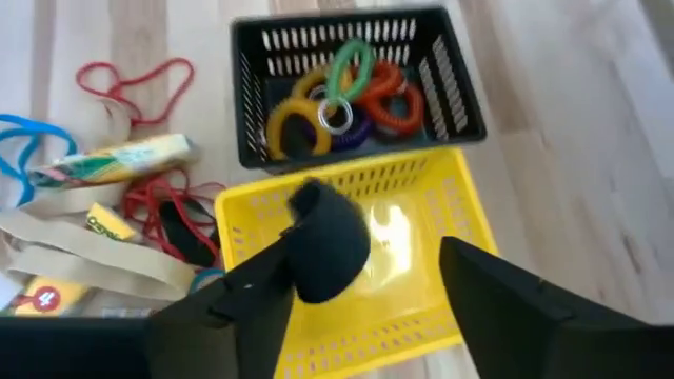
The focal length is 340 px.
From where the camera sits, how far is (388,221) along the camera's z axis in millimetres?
257

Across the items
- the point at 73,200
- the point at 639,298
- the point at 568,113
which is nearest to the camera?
the point at 73,200

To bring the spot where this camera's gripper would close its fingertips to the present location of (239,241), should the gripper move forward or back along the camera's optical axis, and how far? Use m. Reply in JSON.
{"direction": "forward", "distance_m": 0.094}

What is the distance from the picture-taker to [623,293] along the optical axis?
254 mm

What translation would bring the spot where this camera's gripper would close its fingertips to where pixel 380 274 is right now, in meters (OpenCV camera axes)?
(0.021, 0.042, 0.137)

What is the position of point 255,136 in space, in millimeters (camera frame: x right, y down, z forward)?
(-54, -36, 226)

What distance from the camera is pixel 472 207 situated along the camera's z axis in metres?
0.206

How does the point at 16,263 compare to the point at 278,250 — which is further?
the point at 16,263

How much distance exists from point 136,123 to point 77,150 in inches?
1.82

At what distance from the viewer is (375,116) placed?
258mm

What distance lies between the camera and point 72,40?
0.280 meters

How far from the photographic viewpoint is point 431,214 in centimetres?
25.0

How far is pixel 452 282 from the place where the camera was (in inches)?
3.78

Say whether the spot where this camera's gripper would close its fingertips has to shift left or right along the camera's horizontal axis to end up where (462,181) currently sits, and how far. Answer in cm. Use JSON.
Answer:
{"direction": "right", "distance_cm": 6.7}

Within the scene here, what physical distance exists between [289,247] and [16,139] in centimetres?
28.5

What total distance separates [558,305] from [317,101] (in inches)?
9.06

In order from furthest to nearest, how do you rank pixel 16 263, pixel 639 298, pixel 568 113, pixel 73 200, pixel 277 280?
1. pixel 568 113
2. pixel 639 298
3. pixel 73 200
4. pixel 16 263
5. pixel 277 280

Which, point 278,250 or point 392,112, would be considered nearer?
point 278,250

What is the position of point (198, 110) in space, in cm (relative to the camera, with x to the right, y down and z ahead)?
(-11.1, -6.4, 27.1)

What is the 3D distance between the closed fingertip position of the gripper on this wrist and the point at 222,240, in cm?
10.9

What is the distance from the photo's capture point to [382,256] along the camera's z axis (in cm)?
24.9

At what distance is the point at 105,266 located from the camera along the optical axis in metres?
0.206

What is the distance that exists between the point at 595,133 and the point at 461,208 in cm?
17.2

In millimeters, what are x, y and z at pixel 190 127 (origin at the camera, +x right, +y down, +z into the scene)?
(-115, -49, 267)

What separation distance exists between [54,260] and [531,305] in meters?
0.244

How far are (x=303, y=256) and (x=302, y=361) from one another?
0.136 m

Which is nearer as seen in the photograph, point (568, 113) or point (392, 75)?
point (392, 75)
